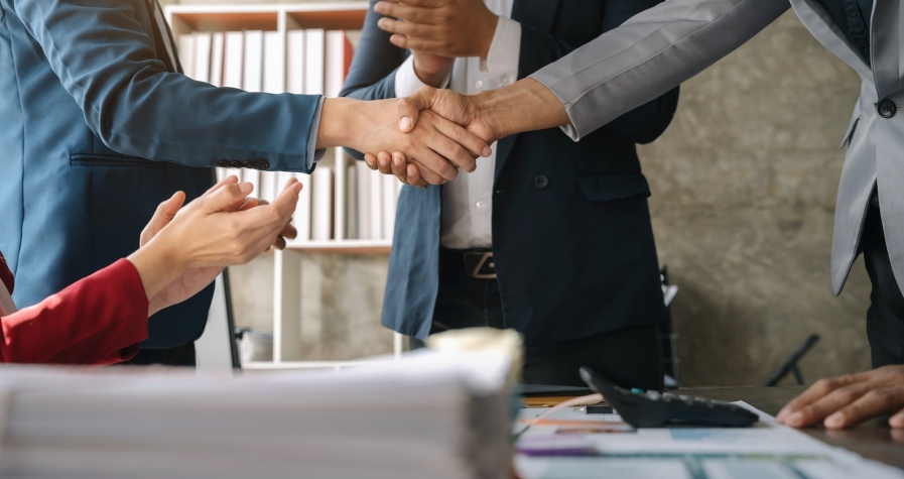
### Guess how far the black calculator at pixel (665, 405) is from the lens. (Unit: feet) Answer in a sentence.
I'd say 3.0 feet.

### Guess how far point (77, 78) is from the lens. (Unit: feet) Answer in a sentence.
I'd say 4.3 feet.

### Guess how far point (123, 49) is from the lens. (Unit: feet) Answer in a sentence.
I'd say 4.4 feet.

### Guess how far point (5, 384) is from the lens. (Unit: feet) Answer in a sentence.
I'd say 2.1 feet.

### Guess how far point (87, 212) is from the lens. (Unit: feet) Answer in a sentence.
I'd say 4.4 feet.

